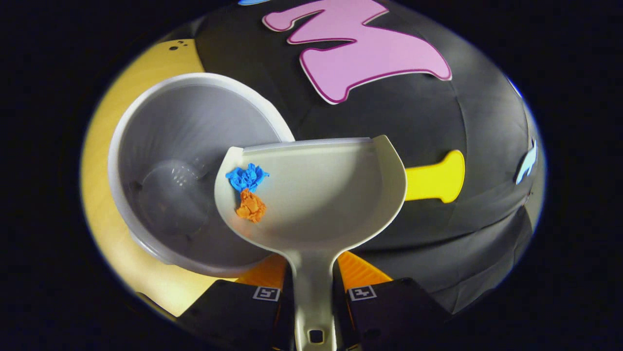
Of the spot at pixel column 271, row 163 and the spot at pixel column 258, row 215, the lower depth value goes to the spot at pixel column 258, row 215.
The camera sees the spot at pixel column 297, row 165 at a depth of 18.2 cm.
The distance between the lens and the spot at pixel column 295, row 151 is 18.6 cm.
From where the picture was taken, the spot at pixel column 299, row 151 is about 18.5 cm away.
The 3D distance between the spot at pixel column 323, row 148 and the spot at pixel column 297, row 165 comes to 4.0 cm.
